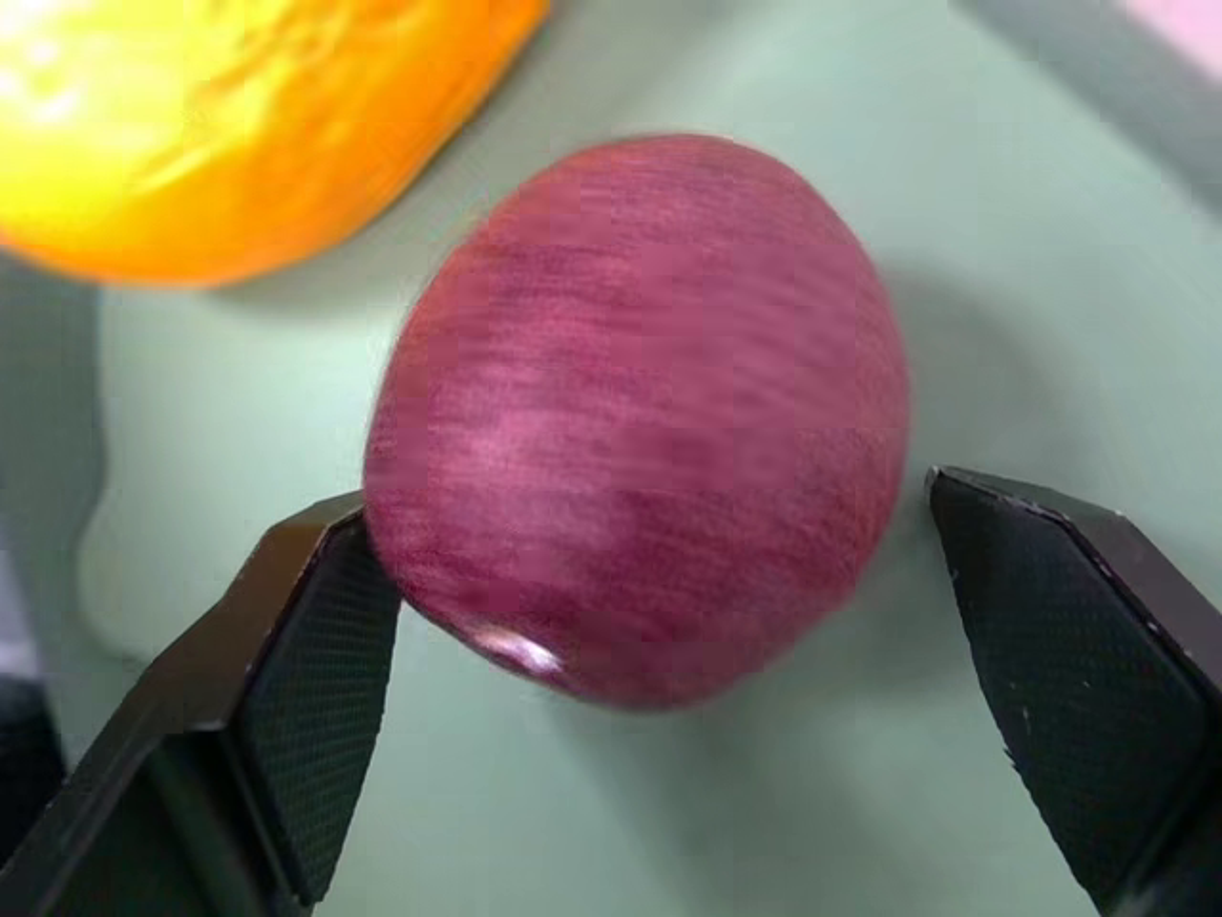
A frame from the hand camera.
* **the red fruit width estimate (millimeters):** 53
